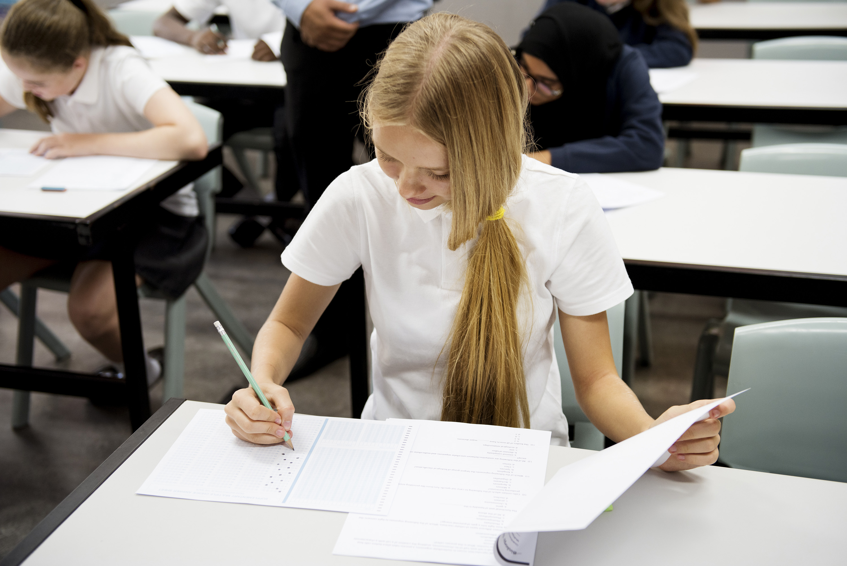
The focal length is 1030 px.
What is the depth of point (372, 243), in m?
1.276
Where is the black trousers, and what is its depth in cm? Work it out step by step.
Position in the image: (326, 101)
Endpoints: (304, 196), (362, 28)
Size in the image = √((362 - 304)² + (196 - 28)²) = 178 px
Actual size ≈ 36.0 cm
Depth = focal length · actual size / size in the image = 1030 · 36.0 / 178 = 208.3 cm
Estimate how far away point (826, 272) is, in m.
1.455
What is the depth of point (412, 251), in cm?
127.0
